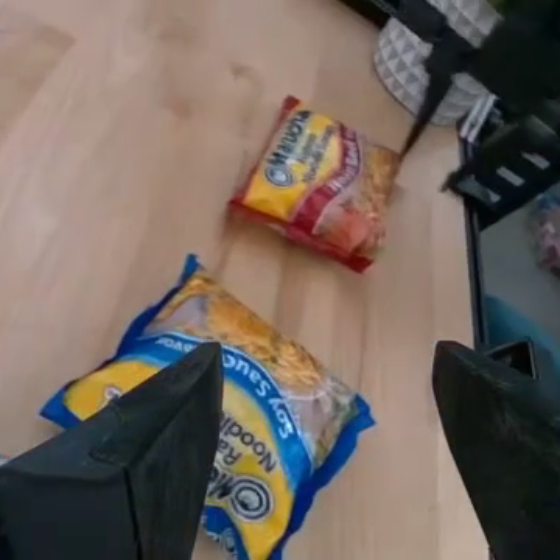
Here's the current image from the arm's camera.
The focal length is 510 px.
70 mm forward along the gripper axis — would that still leave it short of the blue-and-yellow noodle packet at (293, 420)? Yes.
Can you confirm the jaws are lined up with the blue-and-yellow noodle packet at (293, 420) to within 44 mm? No.
